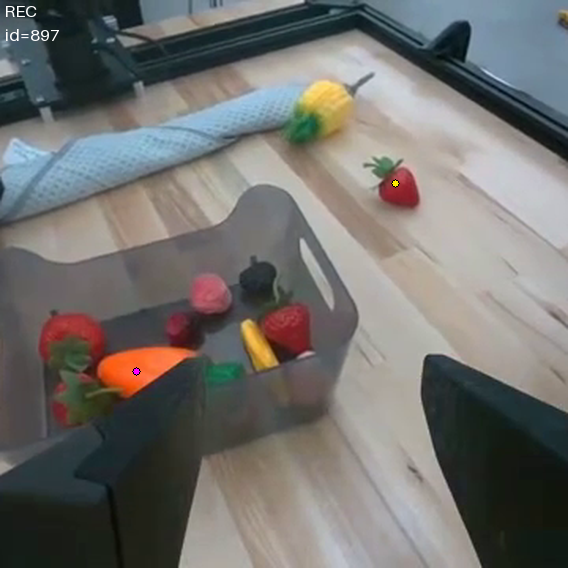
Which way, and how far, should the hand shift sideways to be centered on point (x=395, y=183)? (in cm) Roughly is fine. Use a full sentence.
With respect to the gripper tips, the lateral displacement of point (x=395, y=183) is 9 centimetres right.
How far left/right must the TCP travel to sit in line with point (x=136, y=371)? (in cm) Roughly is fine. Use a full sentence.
The left/right displacement of point (x=136, y=371) relative to the tool tip is 9 centimetres left.
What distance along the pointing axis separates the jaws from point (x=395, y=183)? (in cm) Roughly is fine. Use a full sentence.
The gripper's remaining advance to be level with point (x=395, y=183) is 33 centimetres.
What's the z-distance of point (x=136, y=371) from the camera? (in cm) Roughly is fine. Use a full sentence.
The image puts point (x=136, y=371) at a depth of 30 centimetres.
